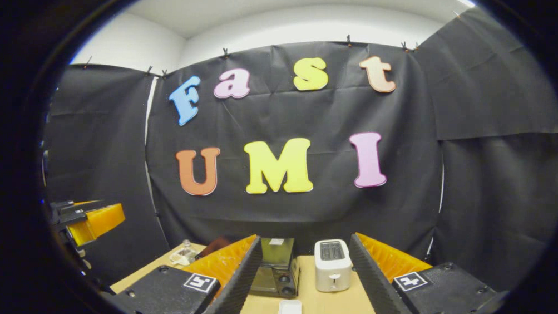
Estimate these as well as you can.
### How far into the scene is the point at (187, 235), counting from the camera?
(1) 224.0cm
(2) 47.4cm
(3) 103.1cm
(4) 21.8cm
3

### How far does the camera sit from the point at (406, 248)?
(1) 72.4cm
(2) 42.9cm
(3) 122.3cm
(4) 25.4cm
1

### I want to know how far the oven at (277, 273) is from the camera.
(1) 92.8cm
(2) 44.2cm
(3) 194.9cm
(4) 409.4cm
2

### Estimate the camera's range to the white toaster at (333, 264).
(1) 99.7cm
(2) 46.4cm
2

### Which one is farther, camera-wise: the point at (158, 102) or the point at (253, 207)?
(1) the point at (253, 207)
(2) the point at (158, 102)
2

